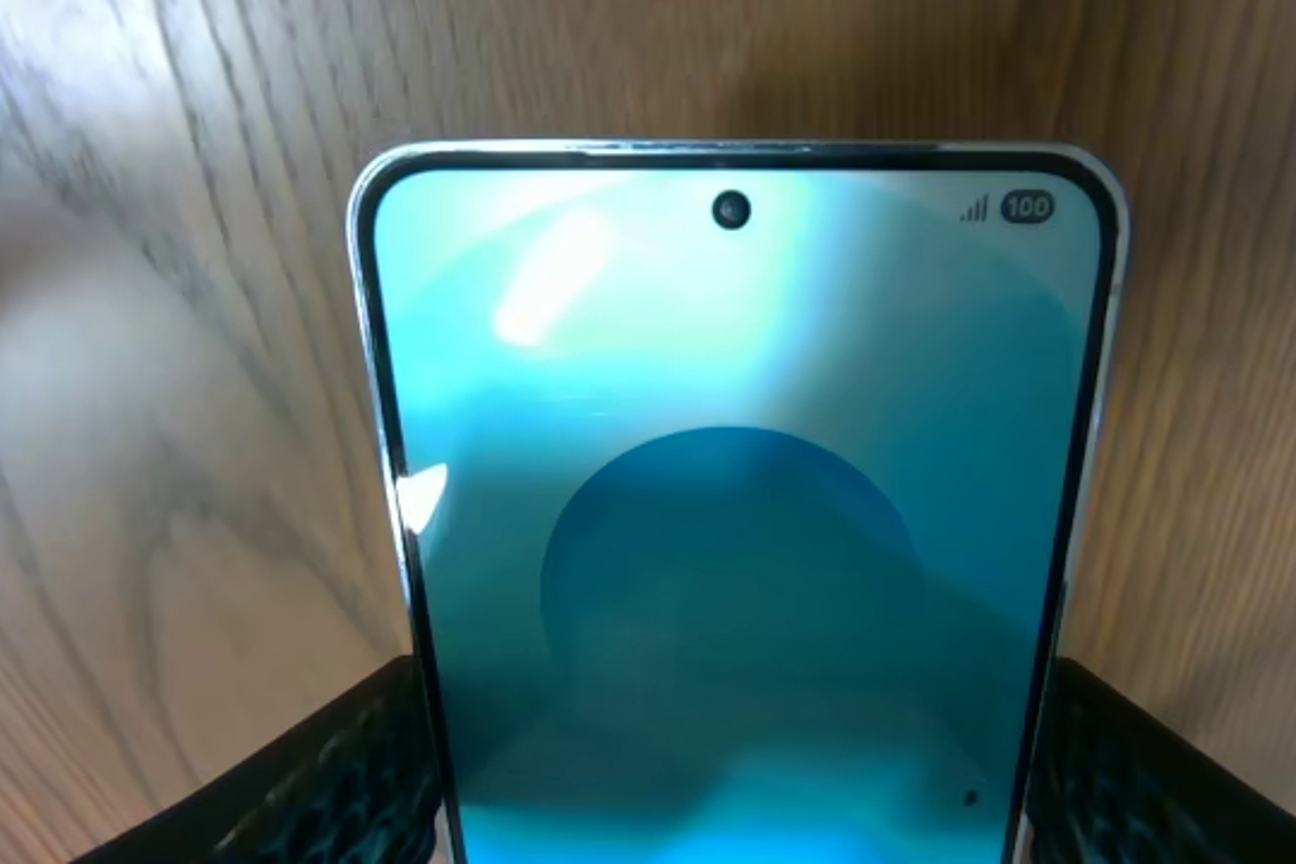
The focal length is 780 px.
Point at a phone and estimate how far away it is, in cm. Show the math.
Location: (735, 351)
Edges: (389, 502), (1081, 502)
Span in pixels = 1081 - 389 = 692 px
Physical span ≈ 7.1 cm
Depth = focal length · physical span / span in pixels = 780 · 7.1 / 692 = 8.0 cm
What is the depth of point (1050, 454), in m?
0.076
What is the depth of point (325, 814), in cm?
6.4
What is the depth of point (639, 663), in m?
0.086
